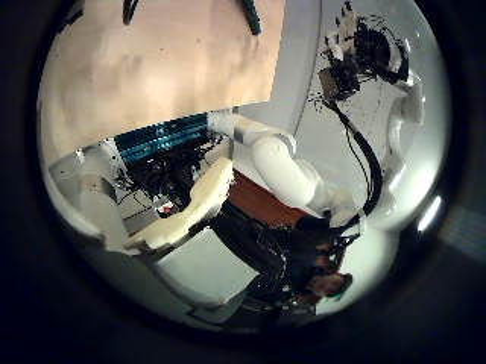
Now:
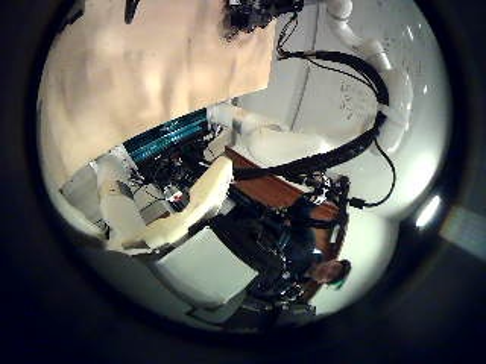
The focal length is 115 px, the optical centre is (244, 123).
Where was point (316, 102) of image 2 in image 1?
[317, 117]
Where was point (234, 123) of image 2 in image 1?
[236, 131]
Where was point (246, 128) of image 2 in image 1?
[249, 136]
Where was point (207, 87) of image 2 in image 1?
[210, 91]
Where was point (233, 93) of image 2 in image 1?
[234, 101]
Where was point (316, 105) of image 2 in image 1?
[316, 120]
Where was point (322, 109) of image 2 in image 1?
[323, 124]
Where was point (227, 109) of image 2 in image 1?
[228, 117]
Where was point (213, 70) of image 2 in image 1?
[217, 75]
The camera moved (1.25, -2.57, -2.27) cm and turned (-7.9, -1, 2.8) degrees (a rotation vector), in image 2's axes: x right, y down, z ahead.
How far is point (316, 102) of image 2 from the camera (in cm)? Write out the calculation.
In image 1: (317, 117)
Lens distortion: too large to triangulate
Depth by eye ~ 92.9 cm
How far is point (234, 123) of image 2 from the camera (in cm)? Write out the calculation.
In image 1: (236, 131)
Lens distortion: small
Without the rotation = (236, 131) rotated by (7.9, 1, -2.8) degrees = (238, 115)
Disparity in y = 115 - 123 = -8 px, too small to triangulate
Depth by eye ~ 39.9 cm
